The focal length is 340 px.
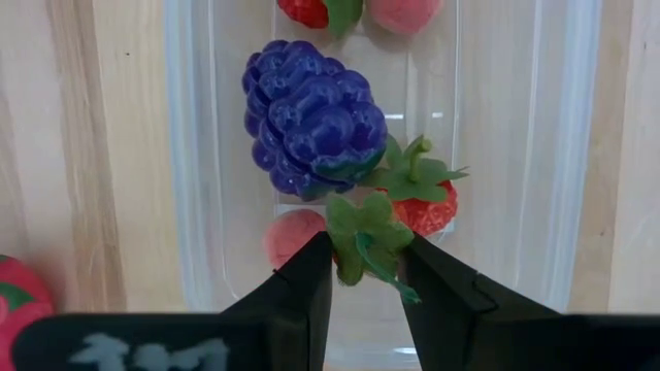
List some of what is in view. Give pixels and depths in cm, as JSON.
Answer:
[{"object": "dark purple berry", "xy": [311, 116], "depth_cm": 10.5}]

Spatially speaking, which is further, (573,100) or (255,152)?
(573,100)

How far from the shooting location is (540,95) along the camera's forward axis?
0.481ft

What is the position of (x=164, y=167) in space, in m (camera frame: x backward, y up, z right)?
(-0.158, 0.009, -0.079)

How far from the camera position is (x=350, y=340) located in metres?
0.17

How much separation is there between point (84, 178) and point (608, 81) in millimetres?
246

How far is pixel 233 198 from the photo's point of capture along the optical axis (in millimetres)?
158

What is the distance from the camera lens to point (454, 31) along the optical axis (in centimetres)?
14.4

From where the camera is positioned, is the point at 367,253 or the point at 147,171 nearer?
the point at 367,253

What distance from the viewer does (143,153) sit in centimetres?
15.7

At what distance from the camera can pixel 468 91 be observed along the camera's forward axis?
0.484 ft

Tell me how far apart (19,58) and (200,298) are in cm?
14.1

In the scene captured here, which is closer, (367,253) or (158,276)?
(367,253)

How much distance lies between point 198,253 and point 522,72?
171mm

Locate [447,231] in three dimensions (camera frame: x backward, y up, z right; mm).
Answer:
(-155, -21, 54)

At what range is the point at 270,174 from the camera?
0.12 metres

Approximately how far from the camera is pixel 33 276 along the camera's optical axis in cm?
15.5

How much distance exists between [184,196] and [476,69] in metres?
0.15
